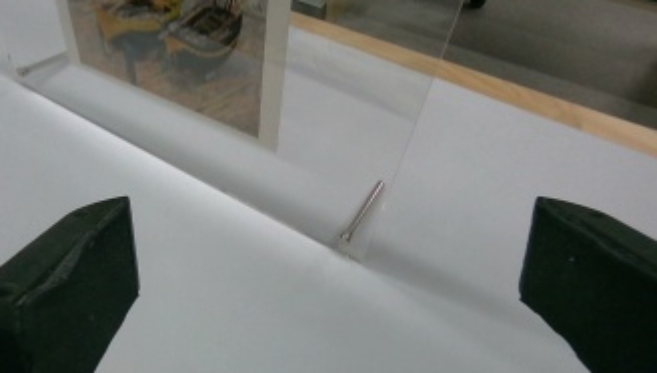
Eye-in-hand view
Question: Quick one: depth of the spot at <243, 159>? Give it in centimetres. No need to be exact.
Answer: Roughly 29 centimeters from the viewpoint.

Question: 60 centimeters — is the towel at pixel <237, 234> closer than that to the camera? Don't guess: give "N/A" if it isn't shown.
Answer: N/A

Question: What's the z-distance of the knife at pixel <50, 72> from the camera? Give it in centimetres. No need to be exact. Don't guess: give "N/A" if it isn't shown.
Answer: N/A

